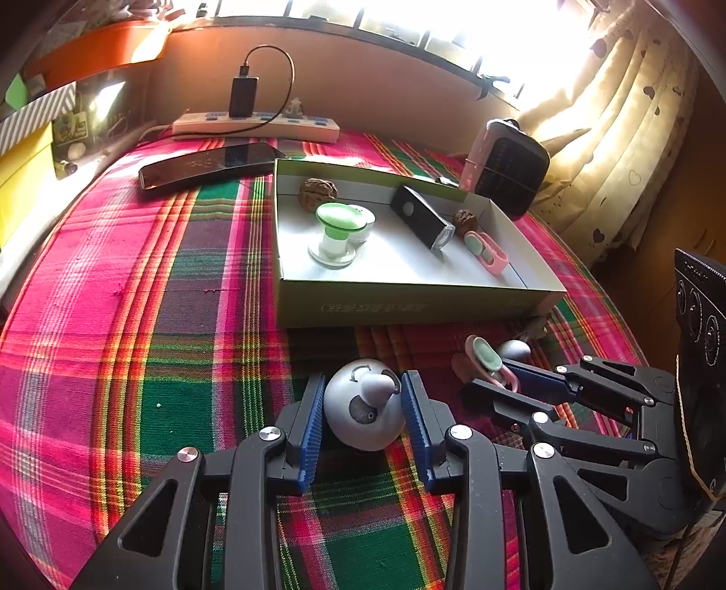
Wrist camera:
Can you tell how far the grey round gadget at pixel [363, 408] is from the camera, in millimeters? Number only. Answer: 106
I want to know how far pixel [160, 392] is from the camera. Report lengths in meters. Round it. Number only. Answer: 0.10
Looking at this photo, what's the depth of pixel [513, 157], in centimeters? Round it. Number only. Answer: 29
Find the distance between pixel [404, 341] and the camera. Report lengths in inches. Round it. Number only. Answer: 6
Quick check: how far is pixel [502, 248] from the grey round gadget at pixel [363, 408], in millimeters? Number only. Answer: 253
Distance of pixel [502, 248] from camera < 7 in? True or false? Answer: False
